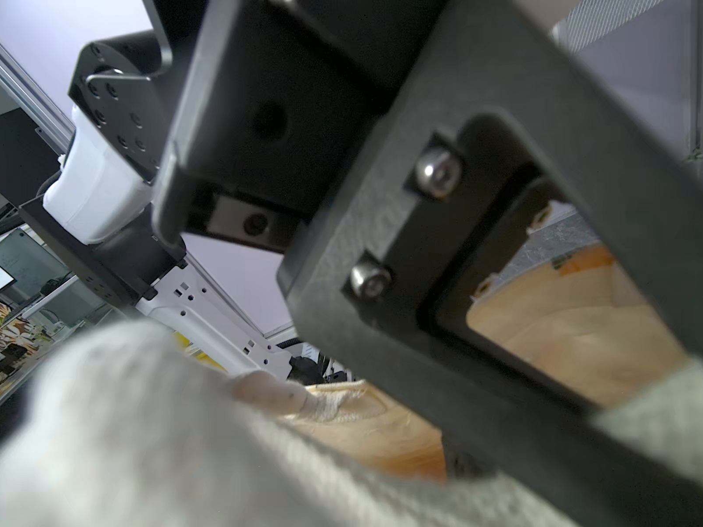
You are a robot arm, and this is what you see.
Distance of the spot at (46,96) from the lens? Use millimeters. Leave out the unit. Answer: 541
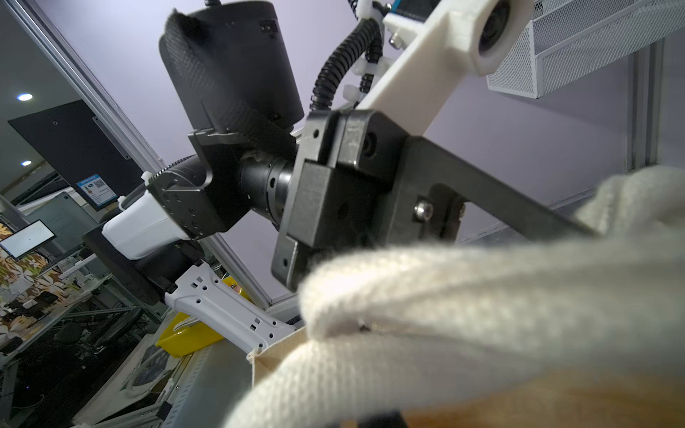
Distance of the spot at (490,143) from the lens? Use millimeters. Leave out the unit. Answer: 553
